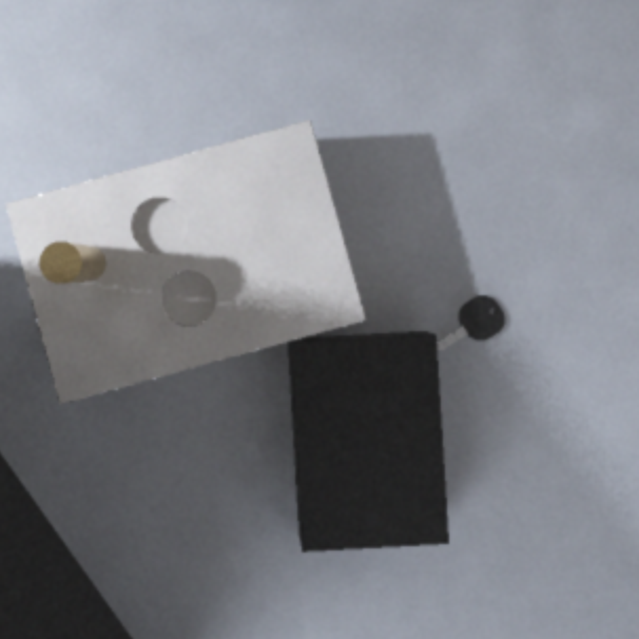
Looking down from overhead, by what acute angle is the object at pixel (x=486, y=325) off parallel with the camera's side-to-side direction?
33°
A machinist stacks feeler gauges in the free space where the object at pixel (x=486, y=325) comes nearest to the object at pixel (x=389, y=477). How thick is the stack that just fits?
4 millimetres
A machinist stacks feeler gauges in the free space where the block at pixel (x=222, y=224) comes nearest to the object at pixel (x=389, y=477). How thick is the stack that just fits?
5 millimetres
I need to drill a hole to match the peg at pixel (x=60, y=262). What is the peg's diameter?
19 millimetres
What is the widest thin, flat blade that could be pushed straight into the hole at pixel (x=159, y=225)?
30 millimetres
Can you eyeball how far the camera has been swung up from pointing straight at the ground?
6°
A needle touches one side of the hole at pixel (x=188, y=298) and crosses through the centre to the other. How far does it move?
29 millimetres
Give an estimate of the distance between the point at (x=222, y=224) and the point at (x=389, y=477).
170 millimetres
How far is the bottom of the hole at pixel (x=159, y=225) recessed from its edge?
10 millimetres
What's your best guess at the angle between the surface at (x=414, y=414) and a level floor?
0°
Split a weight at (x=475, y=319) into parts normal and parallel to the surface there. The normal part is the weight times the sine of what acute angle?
90°
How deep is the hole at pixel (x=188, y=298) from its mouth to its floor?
9 millimetres
